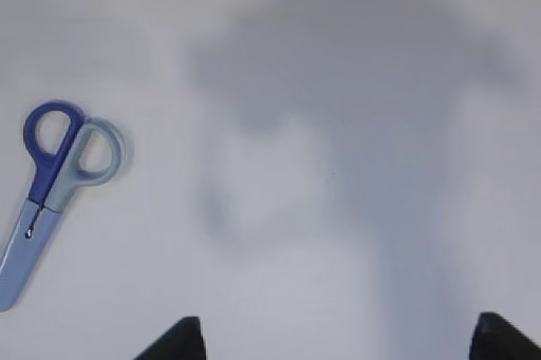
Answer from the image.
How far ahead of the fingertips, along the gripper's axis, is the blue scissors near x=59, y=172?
17 cm from the fingertips.
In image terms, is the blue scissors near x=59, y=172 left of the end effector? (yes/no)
Yes.
